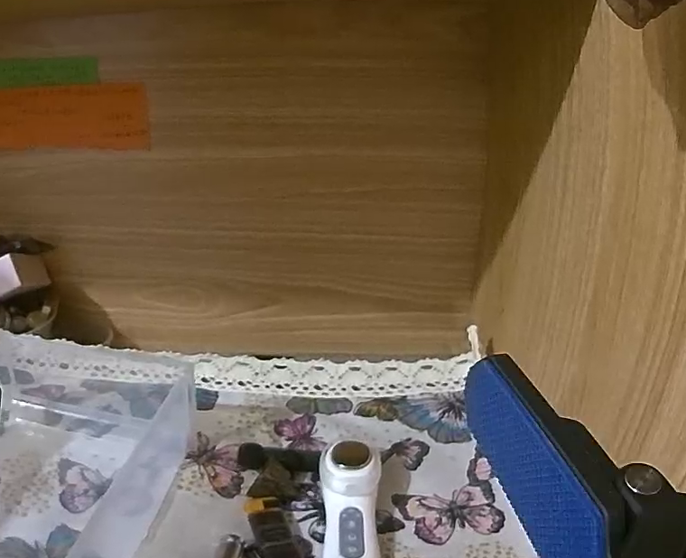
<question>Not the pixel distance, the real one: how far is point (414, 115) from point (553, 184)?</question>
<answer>17.4 cm</answer>
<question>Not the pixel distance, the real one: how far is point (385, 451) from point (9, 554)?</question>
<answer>27.7 cm</answer>
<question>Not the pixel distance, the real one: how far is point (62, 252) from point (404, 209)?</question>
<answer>34.6 cm</answer>
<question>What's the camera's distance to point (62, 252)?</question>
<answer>51.9 cm</answer>
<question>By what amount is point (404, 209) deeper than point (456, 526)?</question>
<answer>18.0 cm</answer>
